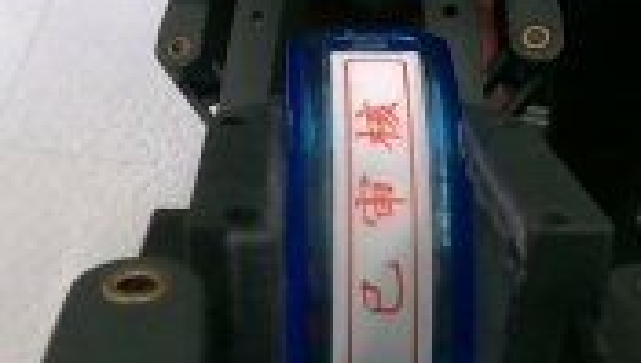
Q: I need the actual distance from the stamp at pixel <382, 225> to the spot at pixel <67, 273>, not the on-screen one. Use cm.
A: 20.3 centimetres.
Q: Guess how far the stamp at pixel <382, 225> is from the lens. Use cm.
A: 10.8 centimetres.
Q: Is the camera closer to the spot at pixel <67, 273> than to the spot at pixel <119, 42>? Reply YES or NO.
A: YES.
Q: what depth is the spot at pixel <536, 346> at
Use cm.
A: 8.9 centimetres.
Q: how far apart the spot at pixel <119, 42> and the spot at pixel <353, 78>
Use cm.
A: 28.8 centimetres.
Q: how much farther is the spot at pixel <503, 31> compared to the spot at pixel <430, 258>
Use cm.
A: 5.4 centimetres.
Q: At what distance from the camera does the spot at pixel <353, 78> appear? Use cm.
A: 12.0 centimetres.
